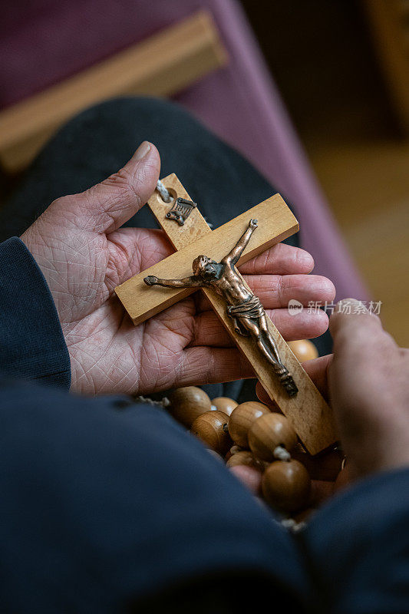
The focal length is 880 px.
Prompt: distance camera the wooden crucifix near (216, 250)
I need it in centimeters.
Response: 50cm or so.

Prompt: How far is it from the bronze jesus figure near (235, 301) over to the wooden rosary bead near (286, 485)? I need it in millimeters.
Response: About 110mm apart.

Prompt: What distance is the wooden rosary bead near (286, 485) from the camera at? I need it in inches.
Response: The camera is 16in from the wooden rosary bead near (286, 485).

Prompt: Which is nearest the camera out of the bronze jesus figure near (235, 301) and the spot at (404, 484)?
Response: The spot at (404, 484) is closest.

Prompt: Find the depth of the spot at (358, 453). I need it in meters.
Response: Roughly 0.41m.

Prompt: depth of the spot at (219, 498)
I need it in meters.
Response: It's about 0.34m away.

